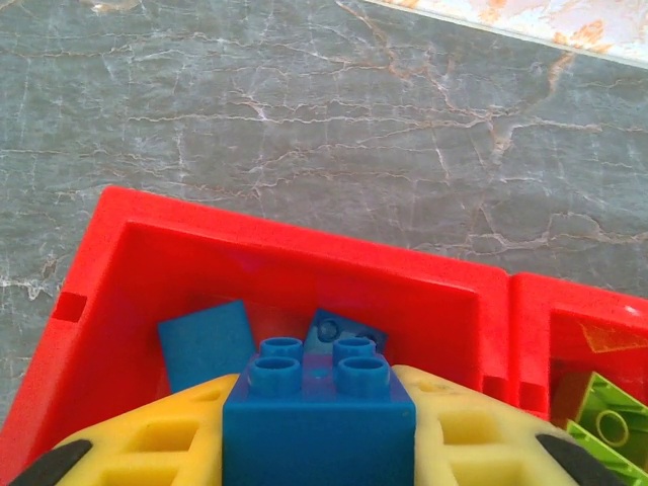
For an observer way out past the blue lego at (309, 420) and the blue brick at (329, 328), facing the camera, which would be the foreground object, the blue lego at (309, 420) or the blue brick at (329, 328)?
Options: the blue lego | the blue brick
the blue brick
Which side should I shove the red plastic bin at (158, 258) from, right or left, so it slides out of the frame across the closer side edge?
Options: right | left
right
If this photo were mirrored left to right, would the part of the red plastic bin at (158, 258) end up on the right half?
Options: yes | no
yes
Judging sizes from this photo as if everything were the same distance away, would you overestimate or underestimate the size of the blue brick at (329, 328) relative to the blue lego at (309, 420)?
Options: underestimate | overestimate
underestimate
